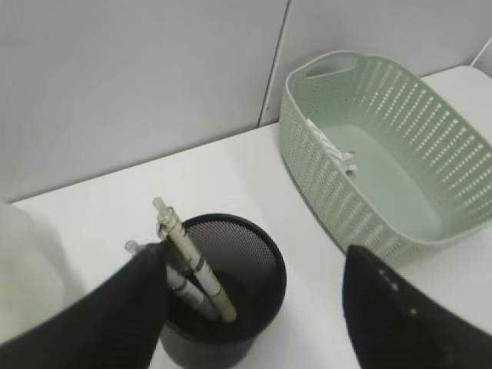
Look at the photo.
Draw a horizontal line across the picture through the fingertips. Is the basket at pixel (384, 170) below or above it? In the picture, the basket at pixel (384, 170) is above the fingertips.
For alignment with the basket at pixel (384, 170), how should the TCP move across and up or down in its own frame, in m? Go 0.152 m right and 0.079 m down.
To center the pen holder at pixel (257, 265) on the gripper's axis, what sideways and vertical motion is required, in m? It's 0.005 m right and 0.083 m down.
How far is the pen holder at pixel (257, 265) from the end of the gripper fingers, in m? I'd put it at 0.148 m.
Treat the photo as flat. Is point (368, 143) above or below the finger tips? In the photo, point (368, 143) is above the finger tips.
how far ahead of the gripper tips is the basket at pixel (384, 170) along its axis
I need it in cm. About 29.9 cm.
